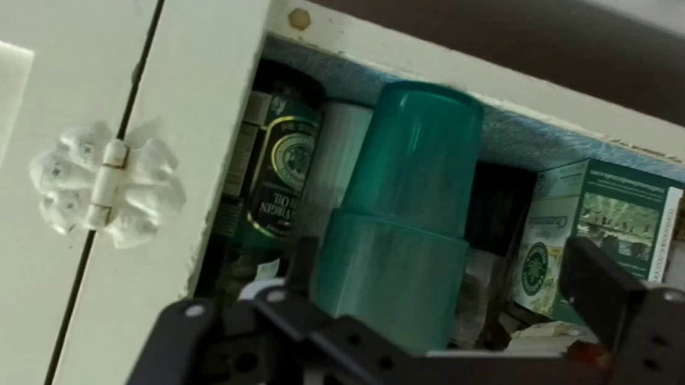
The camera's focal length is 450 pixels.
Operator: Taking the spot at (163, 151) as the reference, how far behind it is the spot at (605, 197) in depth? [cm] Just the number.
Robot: 9.2
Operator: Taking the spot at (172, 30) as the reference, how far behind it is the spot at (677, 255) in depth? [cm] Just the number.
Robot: 10.4
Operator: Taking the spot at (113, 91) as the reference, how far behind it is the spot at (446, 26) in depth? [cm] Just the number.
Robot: 18.6
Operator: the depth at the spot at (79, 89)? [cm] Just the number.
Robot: 20.4
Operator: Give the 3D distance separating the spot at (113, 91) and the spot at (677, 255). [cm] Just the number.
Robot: 36.8
